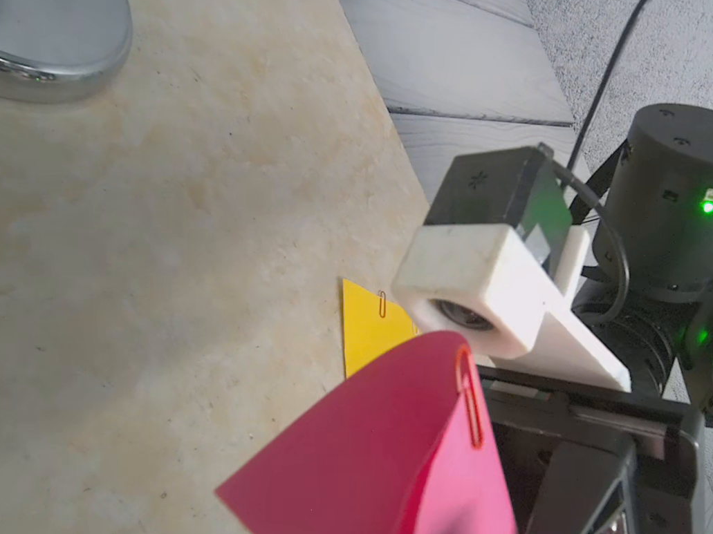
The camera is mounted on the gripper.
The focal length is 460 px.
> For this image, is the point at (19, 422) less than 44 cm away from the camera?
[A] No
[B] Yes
[B] Yes
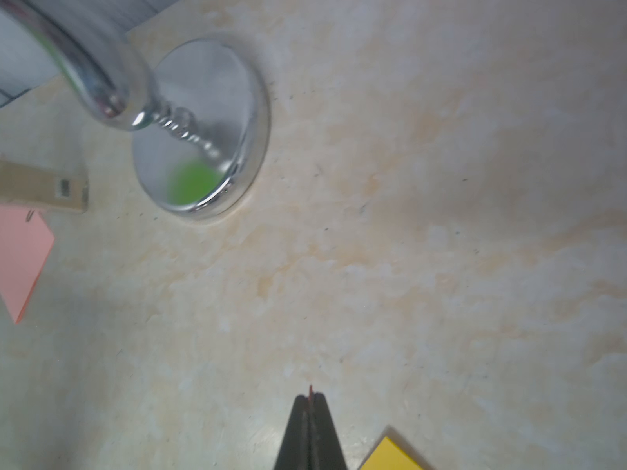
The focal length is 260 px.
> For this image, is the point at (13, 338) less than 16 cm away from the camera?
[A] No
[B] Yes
[A] No
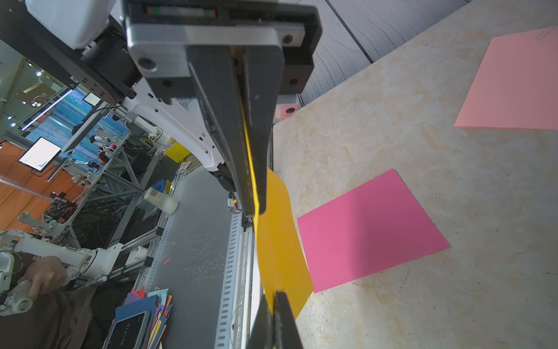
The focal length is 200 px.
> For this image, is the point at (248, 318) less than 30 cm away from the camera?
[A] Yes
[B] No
[B] No
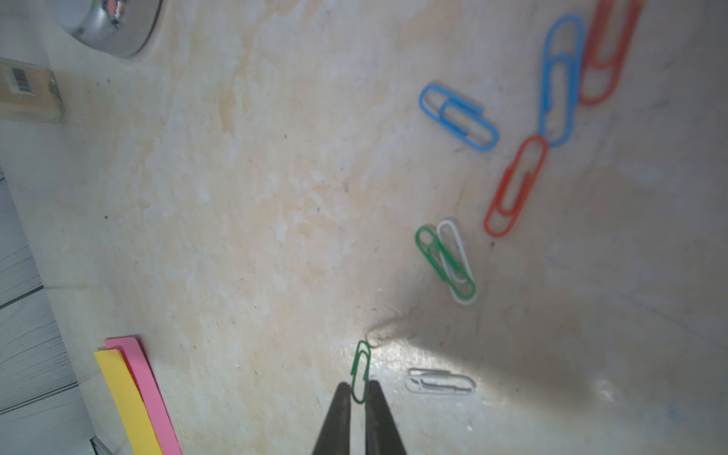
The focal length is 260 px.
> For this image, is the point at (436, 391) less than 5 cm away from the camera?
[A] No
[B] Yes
[A] No
